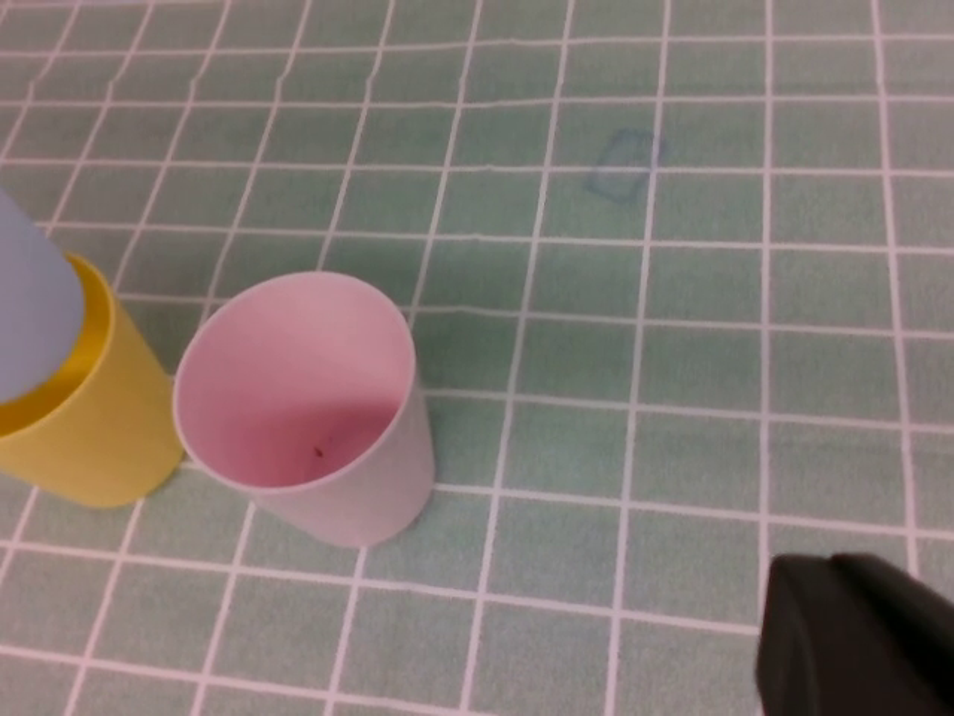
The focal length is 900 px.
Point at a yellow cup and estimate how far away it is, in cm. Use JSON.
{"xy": [91, 436], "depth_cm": 32.3}
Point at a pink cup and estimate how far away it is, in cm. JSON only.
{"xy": [300, 409], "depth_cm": 35.3}
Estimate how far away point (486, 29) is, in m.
0.502
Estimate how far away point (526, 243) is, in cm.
42.2
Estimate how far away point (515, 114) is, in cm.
46.7
